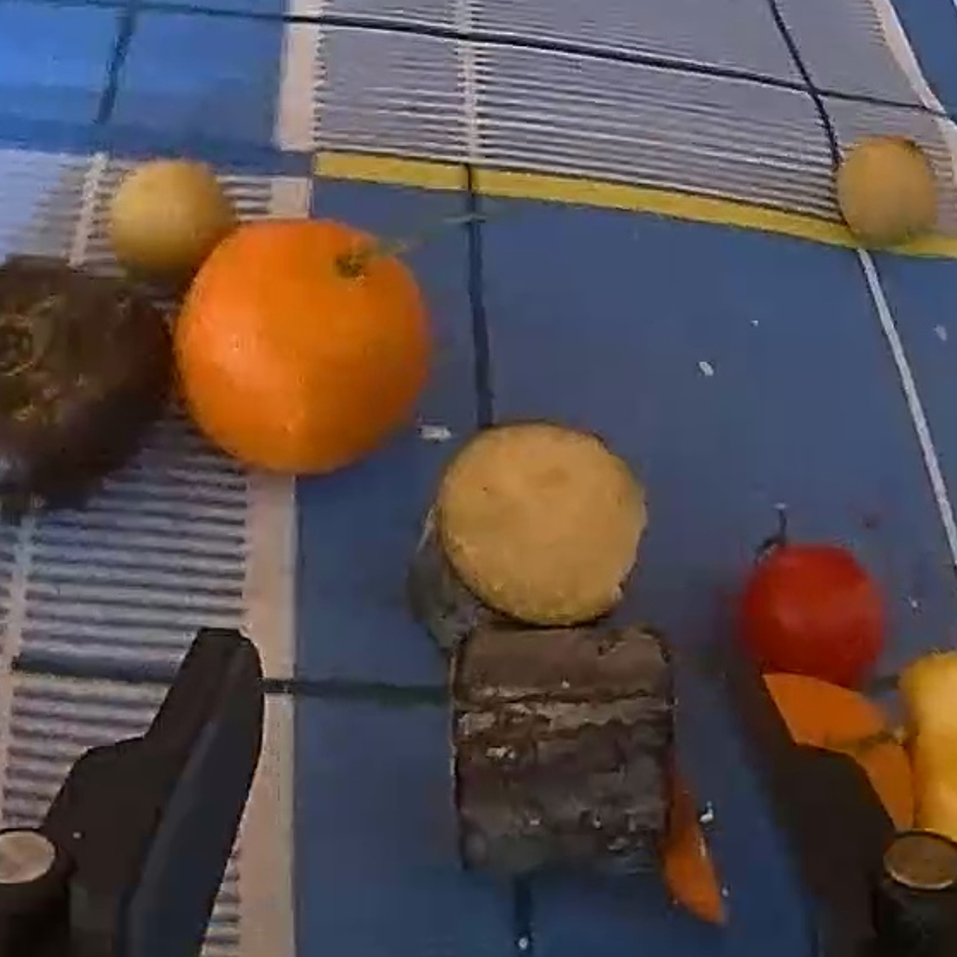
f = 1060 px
Can you tell how far the dark round fruit at column 24, row 383 is from the camera?
A) 9.7 cm
B) 14.8 cm

B)

Before I do anything, I need to know how wide the cut pale fruit at column 537, row 522 is. Use cm.

3.2 cm

Does the dark bark-like cylinder or the cut pale fruit at column 537, row 522 sit farther from the camera?
A) the dark bark-like cylinder
B) the cut pale fruit

B)

what depth is the red fruit at column 808, row 607 at
A) 34.7 cm
B) 15.9 cm

B)

What's the camera's distance to the small tan fruit at column 887, row 187?
A) 8.1 cm
B) 38.0 cm
C) 13.5 cm
D) 22.7 cm

D)

